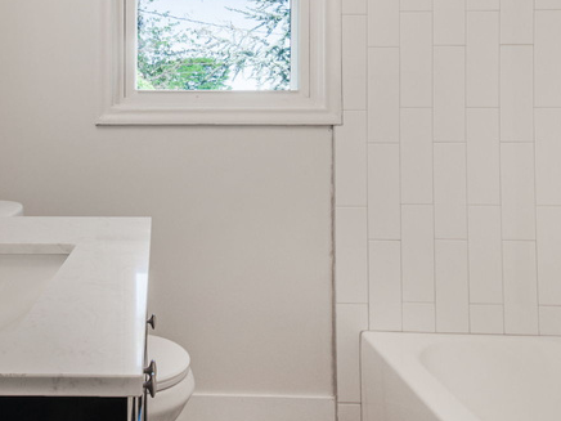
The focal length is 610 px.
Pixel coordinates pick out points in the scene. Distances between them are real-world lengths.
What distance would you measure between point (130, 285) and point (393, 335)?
153cm

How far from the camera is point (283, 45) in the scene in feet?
7.18

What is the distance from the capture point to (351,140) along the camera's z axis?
2133mm

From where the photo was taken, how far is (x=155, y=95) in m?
2.08

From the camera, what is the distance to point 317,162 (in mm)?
2134

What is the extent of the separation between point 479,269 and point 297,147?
72cm

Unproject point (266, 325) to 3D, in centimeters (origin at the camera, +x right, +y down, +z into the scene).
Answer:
(-6, 38, 217)

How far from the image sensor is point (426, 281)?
223 cm

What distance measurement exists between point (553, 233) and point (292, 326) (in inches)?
35.9

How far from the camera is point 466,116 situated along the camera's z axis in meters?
2.18

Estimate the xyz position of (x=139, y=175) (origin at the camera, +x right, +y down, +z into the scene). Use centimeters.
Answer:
(-49, -12, 204)

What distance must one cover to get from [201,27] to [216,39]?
7cm

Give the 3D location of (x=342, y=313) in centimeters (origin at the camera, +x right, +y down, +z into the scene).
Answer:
(19, 34, 220)

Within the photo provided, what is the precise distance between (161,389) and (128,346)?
96 centimetres

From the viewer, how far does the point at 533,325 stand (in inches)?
91.3

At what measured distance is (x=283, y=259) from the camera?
216 cm

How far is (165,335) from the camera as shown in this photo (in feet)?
7.00

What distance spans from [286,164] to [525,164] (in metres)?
0.78
